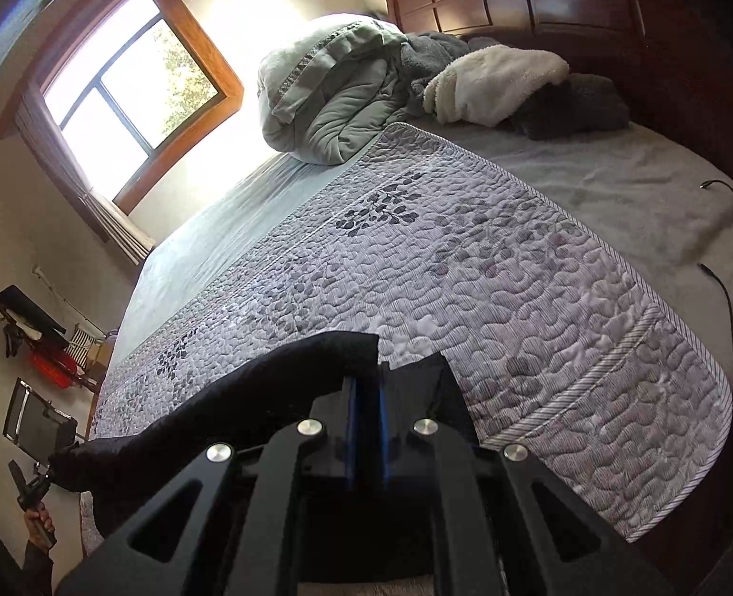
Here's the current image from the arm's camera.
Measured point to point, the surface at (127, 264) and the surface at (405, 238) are two hundred sixty-one centimetres apart.
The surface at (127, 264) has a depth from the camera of one hundred ninety centimetres.
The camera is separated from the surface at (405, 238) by forty-three centimetres.
